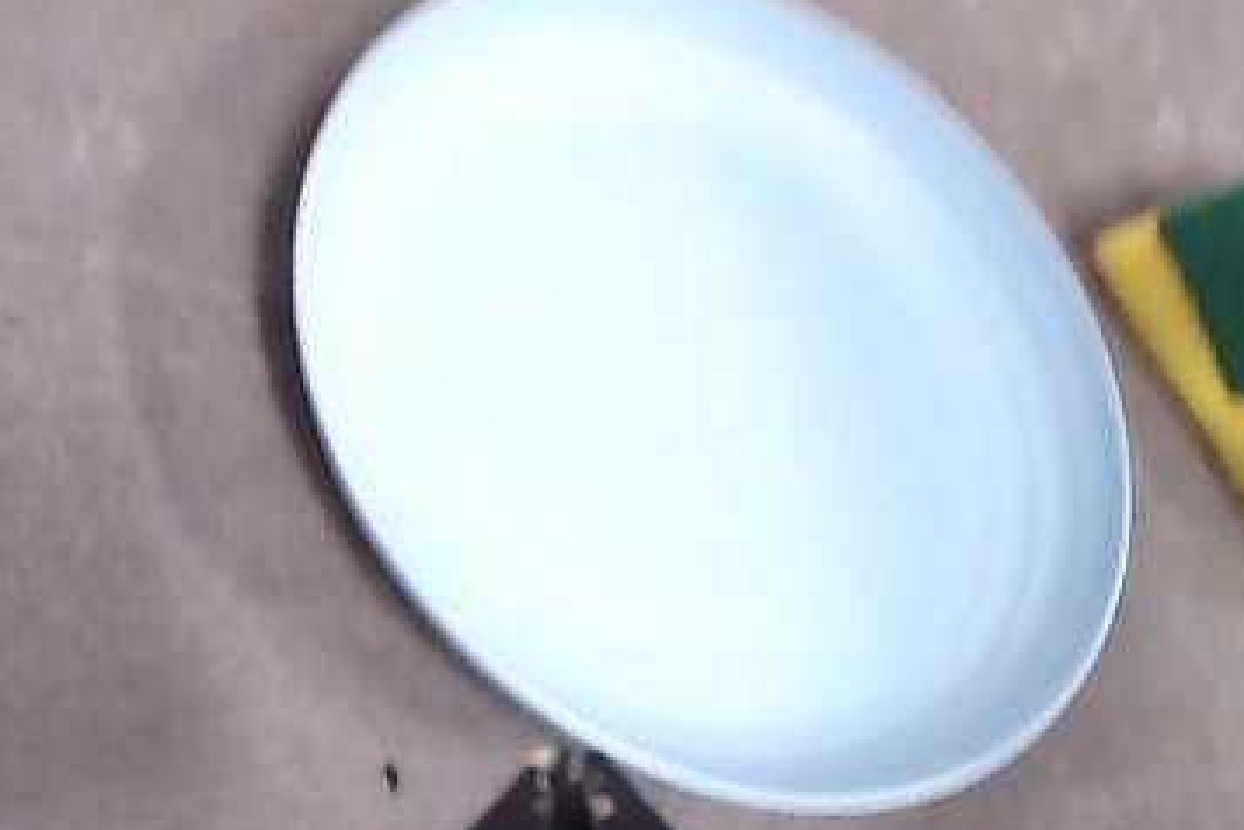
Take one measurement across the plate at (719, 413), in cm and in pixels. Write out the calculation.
Actual size ≈ 19.9 cm
Edges: (374, 48), (1047, 721)
Size in pixels = √((1047 − 374)² + (721 − 48)²) = 952 px
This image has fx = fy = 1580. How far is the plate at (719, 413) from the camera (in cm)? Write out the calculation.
Distance = focal length × actual size / size in pixels = 1580 × 19.9 / 952 = 33.0 cm
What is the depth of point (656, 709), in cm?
32.0
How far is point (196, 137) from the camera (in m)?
0.332
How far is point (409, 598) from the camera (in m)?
0.302
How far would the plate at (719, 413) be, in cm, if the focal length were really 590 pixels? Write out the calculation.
Distance = focal length × actual size / size in pixels = 590 × 19.9 / 952 = 12.3 cm
